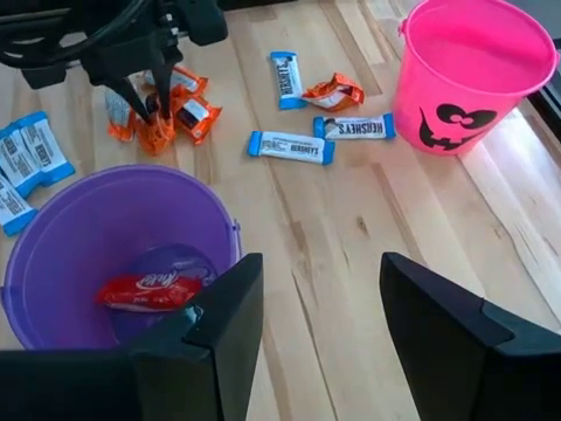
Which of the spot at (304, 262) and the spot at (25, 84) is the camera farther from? The spot at (25, 84).
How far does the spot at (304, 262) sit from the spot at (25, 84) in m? Approx. 0.404 m.
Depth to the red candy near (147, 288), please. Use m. Approx. 0.336 m.
